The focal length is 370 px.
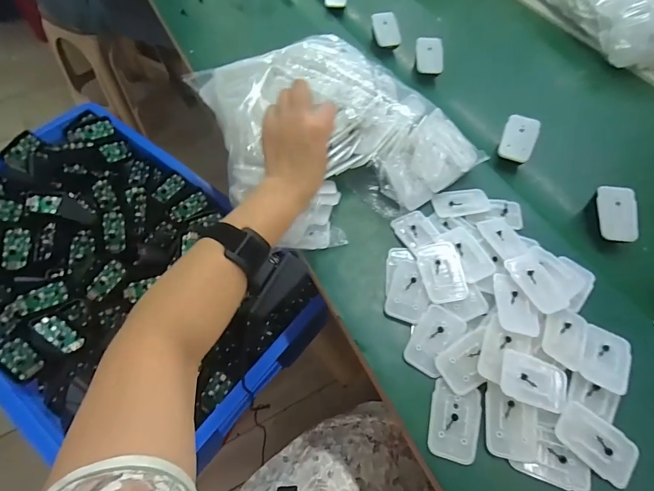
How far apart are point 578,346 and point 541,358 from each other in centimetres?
4.8

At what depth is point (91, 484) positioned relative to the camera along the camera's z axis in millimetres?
179

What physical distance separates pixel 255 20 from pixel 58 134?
0.421 meters

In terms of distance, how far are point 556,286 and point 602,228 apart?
4.71 inches

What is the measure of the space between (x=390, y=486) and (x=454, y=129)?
44.6cm

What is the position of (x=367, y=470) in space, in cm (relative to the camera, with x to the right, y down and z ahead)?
(4.8, 26.5, 44.1)

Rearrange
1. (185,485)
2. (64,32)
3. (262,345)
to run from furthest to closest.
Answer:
1. (64,32)
2. (262,345)
3. (185,485)

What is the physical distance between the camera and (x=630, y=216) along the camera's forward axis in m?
0.450

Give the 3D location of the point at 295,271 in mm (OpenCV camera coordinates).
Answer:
(-32, 27, 376)

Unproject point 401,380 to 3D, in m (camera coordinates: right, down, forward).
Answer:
(0.076, 0.137, 0.380)

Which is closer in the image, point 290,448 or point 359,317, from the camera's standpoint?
point 359,317

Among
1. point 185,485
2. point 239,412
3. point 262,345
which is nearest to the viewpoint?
point 185,485

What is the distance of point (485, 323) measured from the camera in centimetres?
38.6

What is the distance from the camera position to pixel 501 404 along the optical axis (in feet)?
1.165

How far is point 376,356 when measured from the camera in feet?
1.299

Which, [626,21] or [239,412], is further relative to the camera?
[626,21]

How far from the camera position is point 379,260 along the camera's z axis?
44.7 cm

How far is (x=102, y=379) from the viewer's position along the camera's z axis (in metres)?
0.261

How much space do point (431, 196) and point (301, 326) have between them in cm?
25.0

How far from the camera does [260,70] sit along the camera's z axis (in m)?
0.506

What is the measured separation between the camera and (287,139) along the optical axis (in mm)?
376

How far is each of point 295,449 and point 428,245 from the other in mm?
335
